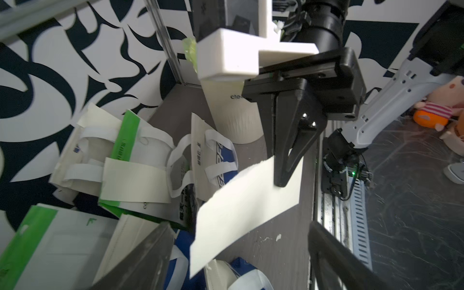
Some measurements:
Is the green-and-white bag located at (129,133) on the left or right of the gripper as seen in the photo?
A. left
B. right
A
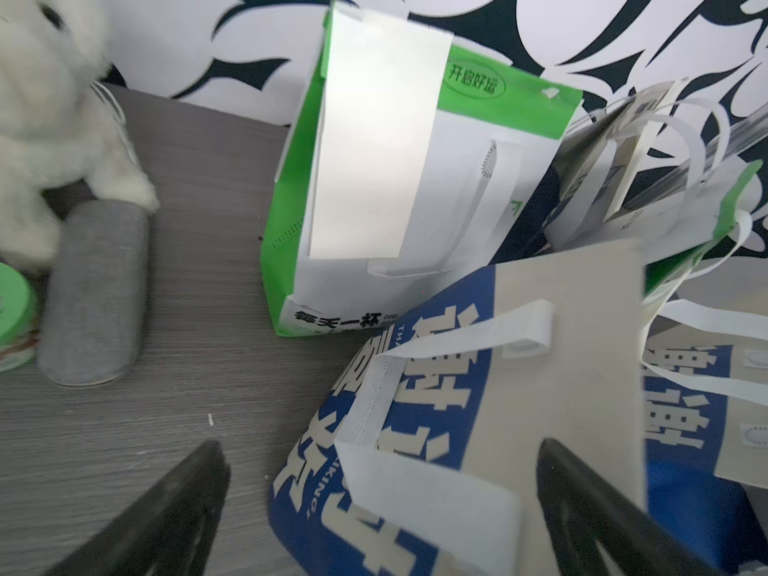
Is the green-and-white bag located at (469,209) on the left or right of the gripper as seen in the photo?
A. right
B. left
A
